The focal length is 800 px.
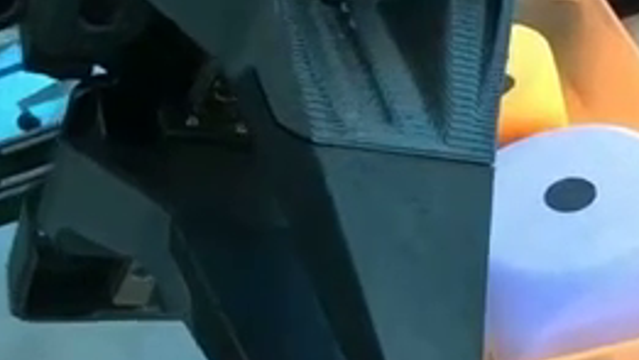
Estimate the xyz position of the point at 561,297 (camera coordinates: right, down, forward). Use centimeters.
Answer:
(7.5, 3.6, 23.9)

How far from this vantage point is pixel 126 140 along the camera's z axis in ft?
0.517

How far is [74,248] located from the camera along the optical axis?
16.9 cm

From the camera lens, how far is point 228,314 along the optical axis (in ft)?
0.435

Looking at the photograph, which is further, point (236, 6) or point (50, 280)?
point (50, 280)

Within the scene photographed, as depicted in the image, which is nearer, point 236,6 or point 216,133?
point 236,6

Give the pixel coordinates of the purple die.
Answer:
(603,251)

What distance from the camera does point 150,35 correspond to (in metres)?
0.156

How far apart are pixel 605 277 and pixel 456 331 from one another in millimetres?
148

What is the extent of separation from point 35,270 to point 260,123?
0.300 ft

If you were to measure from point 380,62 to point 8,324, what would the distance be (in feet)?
6.220

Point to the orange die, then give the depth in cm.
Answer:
(530, 79), 32.0 cm

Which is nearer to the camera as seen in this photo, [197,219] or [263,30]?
[263,30]

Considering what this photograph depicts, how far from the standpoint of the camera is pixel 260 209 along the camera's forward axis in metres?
0.156

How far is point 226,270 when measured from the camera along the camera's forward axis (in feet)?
0.458

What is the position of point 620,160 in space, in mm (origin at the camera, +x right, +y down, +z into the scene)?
(104, -6, 269)

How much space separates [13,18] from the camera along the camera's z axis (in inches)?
6.12

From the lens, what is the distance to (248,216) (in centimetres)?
15.3

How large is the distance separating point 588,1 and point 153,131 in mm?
299
